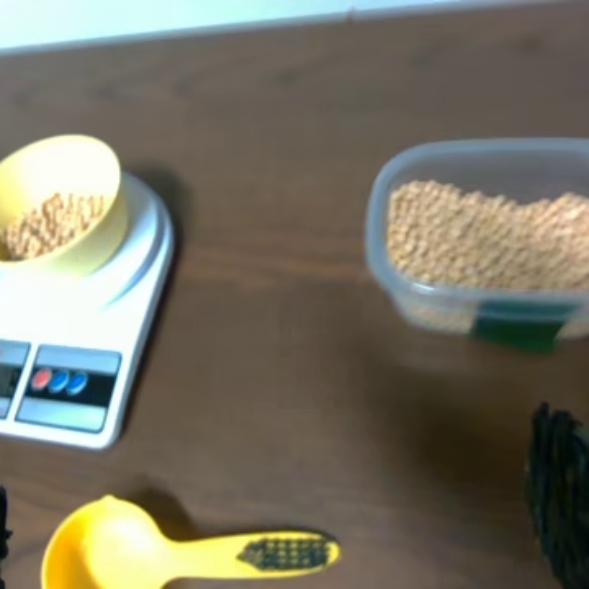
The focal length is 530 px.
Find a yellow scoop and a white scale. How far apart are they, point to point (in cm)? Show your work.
Yellow scoop: at (110, 553), depth ~ 29.6 cm
White scale: at (38, 368), depth ~ 36.9 cm
Offset across the image ~ 11.6 cm
Depth offset = 36.9 - 29.6 = 7.3 cm
Total distance = sqrt(offset across the image**2 + depth offset**2) = sqrt(11.6**2 + 7.3**2) = 13.7 cm
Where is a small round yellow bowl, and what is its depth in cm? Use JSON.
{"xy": [66, 164], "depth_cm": 40.7}
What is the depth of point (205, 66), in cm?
56.8
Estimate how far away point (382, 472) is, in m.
0.305
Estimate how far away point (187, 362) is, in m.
0.371
